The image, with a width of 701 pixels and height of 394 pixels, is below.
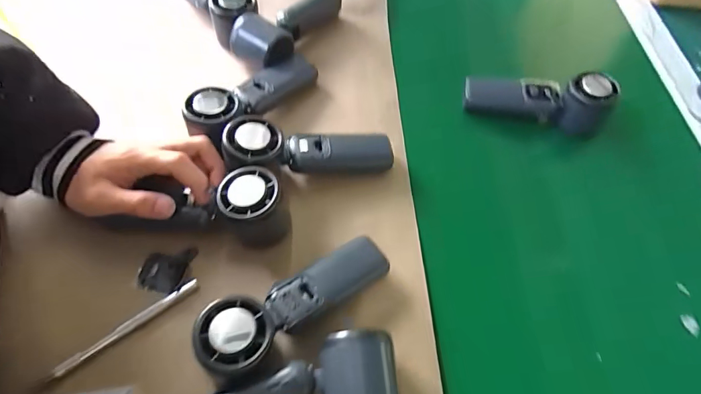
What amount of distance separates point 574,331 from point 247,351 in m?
0.402

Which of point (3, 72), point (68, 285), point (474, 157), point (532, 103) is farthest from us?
point (474, 157)

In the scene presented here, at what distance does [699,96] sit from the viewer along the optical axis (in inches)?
20.60

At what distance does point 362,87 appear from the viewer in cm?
49.4

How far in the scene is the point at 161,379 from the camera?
33.0 cm

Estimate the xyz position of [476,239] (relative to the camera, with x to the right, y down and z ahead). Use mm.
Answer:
(164, 55, 535)

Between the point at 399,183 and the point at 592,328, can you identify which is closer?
the point at 399,183

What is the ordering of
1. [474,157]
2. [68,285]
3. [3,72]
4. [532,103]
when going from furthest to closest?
1. [474,157]
2. [532,103]
3. [68,285]
4. [3,72]

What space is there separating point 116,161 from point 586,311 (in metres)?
0.523

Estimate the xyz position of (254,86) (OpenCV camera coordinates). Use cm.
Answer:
(-10.3, -11.8, 44.1)

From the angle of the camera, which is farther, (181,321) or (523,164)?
(523,164)

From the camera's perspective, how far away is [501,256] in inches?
20.78

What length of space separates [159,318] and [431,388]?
23.0cm

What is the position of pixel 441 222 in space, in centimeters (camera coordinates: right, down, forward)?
(12.1, 3.3, 54.3)

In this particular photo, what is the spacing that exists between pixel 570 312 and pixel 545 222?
111 millimetres

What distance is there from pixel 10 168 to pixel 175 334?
17.8 centimetres

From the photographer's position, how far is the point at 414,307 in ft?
1.192

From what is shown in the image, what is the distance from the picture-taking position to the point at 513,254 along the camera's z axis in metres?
0.523

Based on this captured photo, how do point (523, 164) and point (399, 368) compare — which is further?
point (523, 164)

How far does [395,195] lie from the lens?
0.413 metres

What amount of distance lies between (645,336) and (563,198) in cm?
17.2

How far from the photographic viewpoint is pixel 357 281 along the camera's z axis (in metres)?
0.346

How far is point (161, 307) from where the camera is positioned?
344 millimetres
